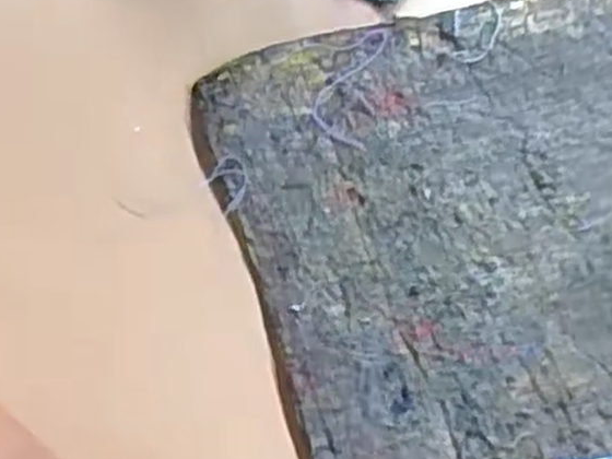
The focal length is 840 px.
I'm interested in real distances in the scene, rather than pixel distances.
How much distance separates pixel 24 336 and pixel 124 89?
0.405 ft

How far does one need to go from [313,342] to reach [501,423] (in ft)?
0.26

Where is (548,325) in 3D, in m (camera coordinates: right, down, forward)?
(0.096, 0.039, 0.349)

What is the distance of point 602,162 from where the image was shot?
0.39 m

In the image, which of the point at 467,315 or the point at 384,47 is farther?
the point at 384,47

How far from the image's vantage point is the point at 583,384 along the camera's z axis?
340 millimetres

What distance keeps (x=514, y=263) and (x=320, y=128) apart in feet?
0.33

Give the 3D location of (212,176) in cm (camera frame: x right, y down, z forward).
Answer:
(-4.1, -2.2, 36.7)

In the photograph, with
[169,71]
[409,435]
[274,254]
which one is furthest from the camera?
[169,71]

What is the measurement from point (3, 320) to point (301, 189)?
0.15m

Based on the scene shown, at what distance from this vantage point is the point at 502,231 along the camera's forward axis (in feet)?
1.21

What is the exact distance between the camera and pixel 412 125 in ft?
1.26

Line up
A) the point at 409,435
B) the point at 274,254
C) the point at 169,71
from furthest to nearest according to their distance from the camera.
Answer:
1. the point at 169,71
2. the point at 274,254
3. the point at 409,435

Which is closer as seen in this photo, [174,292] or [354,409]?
[354,409]

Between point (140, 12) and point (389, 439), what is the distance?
24.0cm

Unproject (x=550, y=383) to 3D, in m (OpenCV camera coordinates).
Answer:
(0.094, 0.061, 0.338)

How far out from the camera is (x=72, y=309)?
1.228ft

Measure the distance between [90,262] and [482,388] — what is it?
175mm

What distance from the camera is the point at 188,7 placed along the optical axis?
1.388 feet

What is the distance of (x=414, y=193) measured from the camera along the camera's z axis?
37.3 centimetres

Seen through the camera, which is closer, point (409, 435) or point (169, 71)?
point (409, 435)

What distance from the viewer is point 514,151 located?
388mm

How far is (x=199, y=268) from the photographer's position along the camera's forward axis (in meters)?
0.37
